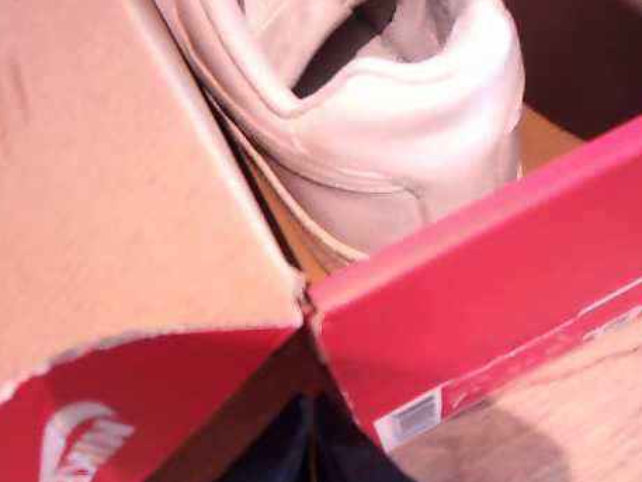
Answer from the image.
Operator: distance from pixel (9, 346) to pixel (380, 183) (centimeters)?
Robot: 9.6 cm
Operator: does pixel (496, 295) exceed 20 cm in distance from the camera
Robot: no
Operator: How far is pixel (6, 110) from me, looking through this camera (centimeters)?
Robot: 16.5 cm
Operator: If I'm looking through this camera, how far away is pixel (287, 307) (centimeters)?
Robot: 10.0 cm
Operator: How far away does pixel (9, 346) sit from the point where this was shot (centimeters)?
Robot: 14.4 cm
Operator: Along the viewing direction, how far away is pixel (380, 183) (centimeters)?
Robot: 15.8 cm
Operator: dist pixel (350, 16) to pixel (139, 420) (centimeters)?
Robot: 17.2 cm
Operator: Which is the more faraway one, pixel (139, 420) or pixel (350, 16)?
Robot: pixel (350, 16)
